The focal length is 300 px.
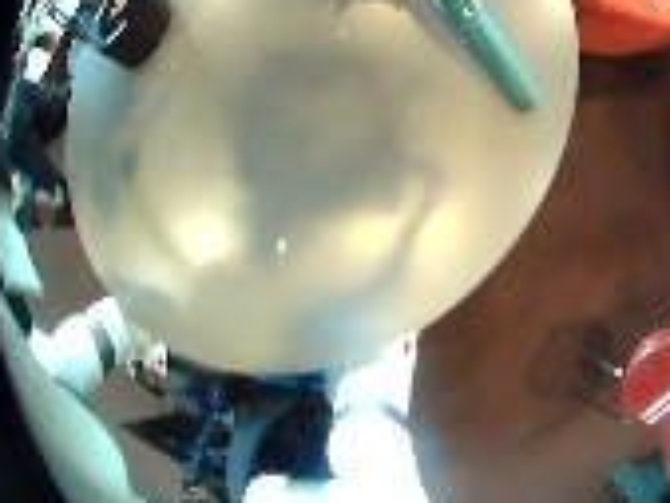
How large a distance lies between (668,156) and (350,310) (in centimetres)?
166.3

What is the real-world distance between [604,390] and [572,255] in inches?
34.52

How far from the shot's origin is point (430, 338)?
1191 mm

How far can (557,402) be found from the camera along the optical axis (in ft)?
3.796

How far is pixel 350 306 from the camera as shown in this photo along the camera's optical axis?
402mm

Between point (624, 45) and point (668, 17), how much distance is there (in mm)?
242

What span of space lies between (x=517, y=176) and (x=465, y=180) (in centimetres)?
7.3

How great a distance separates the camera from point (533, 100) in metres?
0.287

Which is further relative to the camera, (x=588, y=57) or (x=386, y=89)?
(x=588, y=57)

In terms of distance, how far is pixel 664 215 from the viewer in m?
0.826

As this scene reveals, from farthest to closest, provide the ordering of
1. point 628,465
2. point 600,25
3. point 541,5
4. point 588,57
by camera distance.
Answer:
point 628,465
point 588,57
point 600,25
point 541,5

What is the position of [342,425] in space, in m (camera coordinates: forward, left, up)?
(0.340, 0.010, -0.194)

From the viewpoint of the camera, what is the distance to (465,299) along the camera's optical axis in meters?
1.126

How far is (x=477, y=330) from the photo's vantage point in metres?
1.145

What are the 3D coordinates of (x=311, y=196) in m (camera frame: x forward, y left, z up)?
(0.385, 0.030, 0.065)

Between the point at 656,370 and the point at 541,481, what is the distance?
1.133m

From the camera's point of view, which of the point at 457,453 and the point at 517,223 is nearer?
the point at 517,223

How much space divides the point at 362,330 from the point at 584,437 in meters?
1.795

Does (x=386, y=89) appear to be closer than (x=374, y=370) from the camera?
Yes

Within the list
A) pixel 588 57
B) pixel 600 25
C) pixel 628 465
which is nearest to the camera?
pixel 600 25

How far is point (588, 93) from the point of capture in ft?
2.717

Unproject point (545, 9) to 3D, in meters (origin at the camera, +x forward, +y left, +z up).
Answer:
(0.270, -0.250, 0.358)

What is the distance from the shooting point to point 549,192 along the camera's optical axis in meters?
0.961
